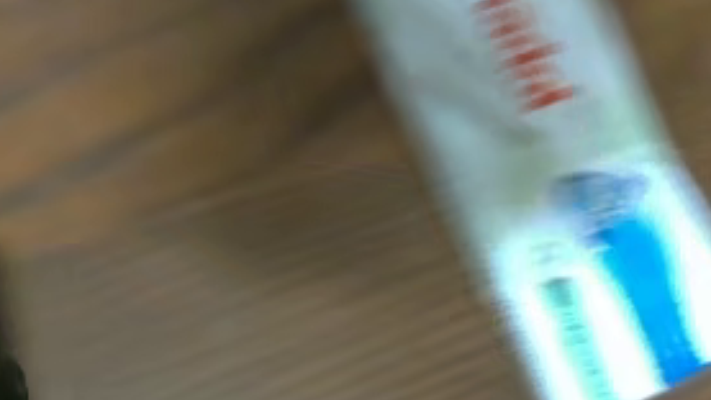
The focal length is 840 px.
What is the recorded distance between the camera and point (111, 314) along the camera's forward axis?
0.20m

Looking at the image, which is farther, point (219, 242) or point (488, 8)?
point (219, 242)

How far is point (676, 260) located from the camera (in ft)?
0.59

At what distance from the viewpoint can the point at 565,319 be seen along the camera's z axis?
180 millimetres

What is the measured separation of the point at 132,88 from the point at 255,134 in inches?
1.31

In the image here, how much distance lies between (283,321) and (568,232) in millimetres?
72

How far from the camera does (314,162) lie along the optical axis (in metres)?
0.21

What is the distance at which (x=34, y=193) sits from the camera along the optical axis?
8.17 inches

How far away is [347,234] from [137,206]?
0.05m

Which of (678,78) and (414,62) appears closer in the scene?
(414,62)

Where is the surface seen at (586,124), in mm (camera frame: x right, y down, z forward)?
(52, -17, 184)

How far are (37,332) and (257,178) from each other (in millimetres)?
63

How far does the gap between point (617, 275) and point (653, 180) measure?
23mm

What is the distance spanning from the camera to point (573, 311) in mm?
179

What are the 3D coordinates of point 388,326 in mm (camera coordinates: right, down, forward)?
(9, 31, 208)

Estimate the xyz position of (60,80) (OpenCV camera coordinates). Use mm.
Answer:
(-74, -30, 212)

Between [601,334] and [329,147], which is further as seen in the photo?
[329,147]

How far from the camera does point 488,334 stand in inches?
8.24

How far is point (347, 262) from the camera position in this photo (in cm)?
21.0

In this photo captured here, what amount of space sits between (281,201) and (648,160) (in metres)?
0.09

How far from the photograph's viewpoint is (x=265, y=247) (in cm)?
20.9
